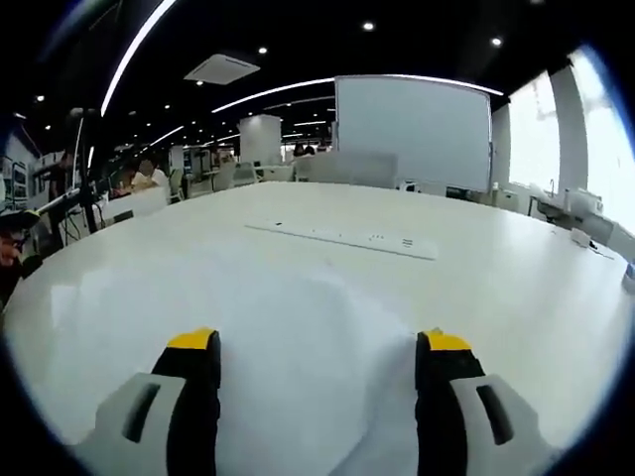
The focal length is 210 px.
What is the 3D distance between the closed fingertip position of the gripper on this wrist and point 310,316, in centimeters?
2.3

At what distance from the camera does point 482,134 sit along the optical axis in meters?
0.76

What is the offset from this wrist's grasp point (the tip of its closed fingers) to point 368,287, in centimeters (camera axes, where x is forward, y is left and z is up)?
(5.0, -3.3, 1.5)

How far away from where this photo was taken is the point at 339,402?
3.15 inches

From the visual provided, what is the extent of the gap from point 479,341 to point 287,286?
0.541 feet

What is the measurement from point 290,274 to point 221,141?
562.6 cm

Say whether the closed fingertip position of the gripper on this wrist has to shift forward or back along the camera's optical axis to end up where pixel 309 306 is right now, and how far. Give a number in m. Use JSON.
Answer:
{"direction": "forward", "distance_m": 0.026}

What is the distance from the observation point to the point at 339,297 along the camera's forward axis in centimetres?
16.5

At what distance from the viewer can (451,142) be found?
85.0 cm

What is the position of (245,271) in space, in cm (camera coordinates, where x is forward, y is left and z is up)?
(20.3, 7.3, -3.1)

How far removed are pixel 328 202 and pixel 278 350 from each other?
43.1 cm

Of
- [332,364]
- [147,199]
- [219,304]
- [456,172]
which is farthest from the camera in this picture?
[147,199]

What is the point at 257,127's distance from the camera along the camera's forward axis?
4.99 meters

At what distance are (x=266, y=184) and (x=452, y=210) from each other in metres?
0.76

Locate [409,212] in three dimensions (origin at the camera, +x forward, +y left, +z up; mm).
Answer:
(434, -204, 64)

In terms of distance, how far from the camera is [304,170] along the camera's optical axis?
3366mm

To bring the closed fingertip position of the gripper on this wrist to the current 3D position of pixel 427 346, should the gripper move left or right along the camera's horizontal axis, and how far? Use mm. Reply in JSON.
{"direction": "right", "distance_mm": 41}

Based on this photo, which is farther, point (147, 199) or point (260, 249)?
point (147, 199)

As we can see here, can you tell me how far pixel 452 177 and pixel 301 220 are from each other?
0.99 meters

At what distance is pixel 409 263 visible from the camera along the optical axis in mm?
218

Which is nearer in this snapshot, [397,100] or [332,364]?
[332,364]

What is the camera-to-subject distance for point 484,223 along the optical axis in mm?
377

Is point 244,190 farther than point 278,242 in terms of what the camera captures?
Yes

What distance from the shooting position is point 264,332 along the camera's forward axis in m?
0.13

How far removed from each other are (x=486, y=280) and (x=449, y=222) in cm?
23.4

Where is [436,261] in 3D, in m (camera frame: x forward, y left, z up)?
(0.219, -0.140, -0.024)

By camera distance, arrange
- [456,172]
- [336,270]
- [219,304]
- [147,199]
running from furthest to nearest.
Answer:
[147,199] → [456,172] → [336,270] → [219,304]
